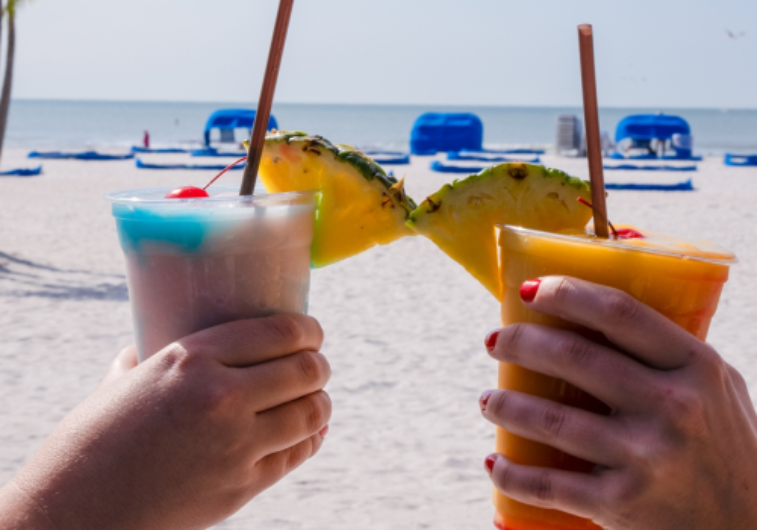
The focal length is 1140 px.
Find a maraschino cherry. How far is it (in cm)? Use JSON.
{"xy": [199, 190], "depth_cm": 51.2}
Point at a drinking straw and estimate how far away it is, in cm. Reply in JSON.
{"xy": [592, 130], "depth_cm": 47.0}
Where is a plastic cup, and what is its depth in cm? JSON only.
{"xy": [211, 259], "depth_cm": 48.7}
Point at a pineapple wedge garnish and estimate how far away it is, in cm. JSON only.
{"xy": [495, 206], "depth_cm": 50.7}
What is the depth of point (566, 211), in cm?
50.4
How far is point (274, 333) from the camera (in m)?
0.47
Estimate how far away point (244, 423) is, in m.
0.45
